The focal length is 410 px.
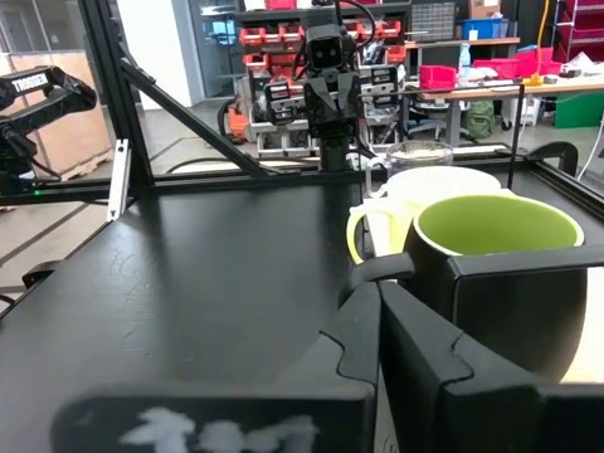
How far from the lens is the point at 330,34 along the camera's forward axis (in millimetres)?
524

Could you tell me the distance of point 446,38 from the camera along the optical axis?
3615 millimetres

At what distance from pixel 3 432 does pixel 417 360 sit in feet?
1.183

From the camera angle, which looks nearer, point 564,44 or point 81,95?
point 81,95

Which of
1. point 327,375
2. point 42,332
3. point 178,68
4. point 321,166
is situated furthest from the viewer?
point 178,68

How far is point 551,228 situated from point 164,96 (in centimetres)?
63.1

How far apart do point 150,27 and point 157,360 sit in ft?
17.073

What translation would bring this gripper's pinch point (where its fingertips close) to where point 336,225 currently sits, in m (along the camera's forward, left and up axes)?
(0.451, -0.028, 0.020)

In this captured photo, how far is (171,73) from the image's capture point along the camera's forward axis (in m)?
4.958

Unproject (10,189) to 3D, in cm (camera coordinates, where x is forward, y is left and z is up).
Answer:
(77.4, 51.5, 6.6)

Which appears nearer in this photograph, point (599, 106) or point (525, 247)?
point (525, 247)

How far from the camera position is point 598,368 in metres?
0.231

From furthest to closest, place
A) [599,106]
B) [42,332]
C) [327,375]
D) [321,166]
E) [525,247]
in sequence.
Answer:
[599,106], [321,166], [42,332], [525,247], [327,375]

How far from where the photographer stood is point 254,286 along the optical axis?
0.449 metres

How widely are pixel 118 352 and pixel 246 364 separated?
12.0 centimetres

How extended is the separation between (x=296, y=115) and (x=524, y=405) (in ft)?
1.867

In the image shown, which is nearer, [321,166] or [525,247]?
[525,247]

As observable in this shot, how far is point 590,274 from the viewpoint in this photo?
313 mm

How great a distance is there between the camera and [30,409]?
0.329 meters

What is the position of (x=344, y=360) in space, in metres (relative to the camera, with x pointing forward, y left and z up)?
(0.064, -0.007, -0.021)

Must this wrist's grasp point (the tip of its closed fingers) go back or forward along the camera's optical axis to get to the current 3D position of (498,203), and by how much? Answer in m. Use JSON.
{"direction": "forward", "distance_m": 0.111}

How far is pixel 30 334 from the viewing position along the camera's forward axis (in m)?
0.414

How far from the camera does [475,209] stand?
0.731 ft

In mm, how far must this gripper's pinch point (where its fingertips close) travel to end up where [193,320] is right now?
333

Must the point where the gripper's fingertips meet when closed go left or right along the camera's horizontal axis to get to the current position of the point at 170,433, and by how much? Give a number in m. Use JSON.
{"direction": "left", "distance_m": 0.031}

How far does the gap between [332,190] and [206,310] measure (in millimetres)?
331

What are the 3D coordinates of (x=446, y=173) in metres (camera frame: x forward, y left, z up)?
(0.323, -0.117, 0.043)
